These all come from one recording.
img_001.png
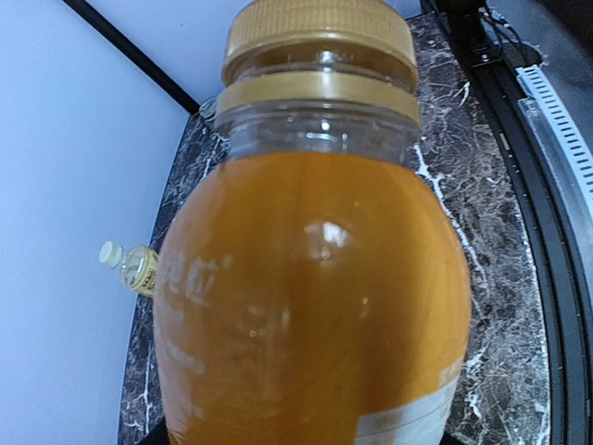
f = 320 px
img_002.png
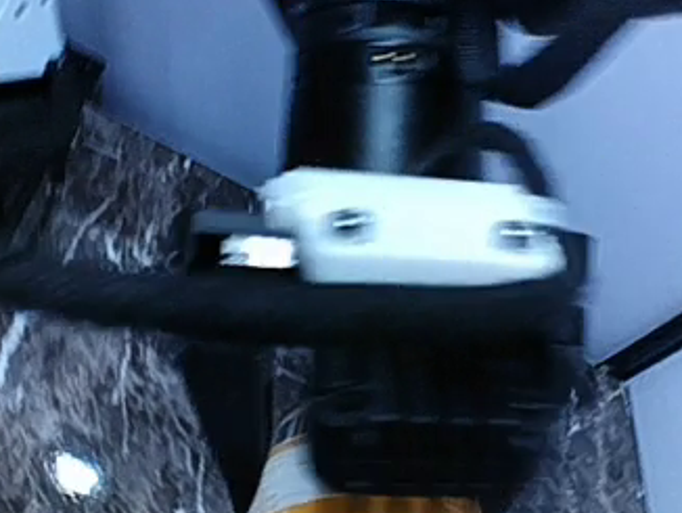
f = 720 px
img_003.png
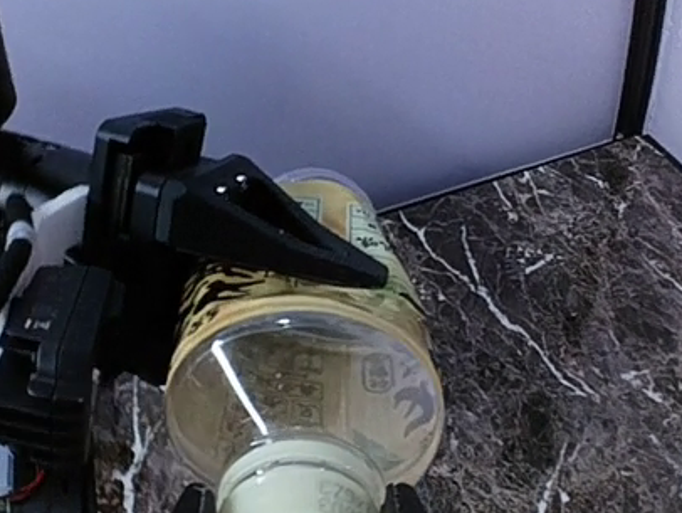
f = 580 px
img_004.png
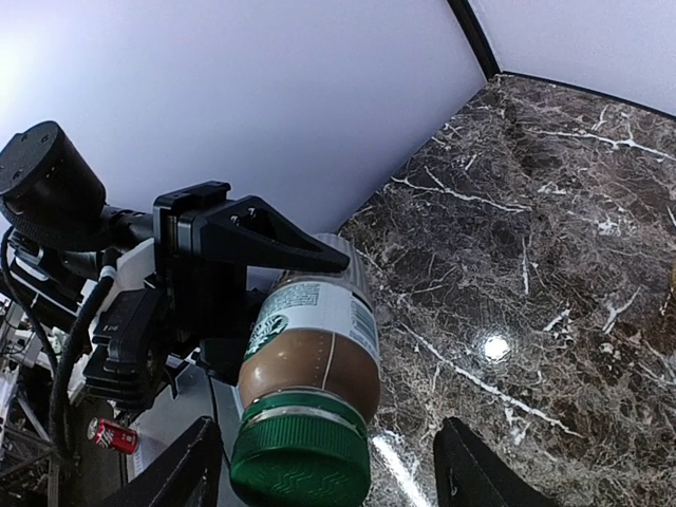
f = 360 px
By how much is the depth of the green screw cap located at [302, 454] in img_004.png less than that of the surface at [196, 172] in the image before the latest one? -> 9.4 centimetres
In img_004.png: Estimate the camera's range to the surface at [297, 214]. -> ~70.2 centimetres
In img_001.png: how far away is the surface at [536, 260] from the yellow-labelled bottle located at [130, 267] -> ~47.6 centimetres
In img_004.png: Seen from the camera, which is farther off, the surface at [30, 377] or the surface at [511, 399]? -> the surface at [30, 377]
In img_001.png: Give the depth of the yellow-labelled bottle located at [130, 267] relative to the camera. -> ~35.8 centimetres
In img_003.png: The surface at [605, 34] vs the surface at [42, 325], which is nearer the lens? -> the surface at [42, 325]
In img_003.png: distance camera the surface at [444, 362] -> ~49.1 centimetres
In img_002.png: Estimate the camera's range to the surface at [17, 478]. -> ~39.6 centimetres
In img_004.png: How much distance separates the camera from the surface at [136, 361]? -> ~11.3 centimetres
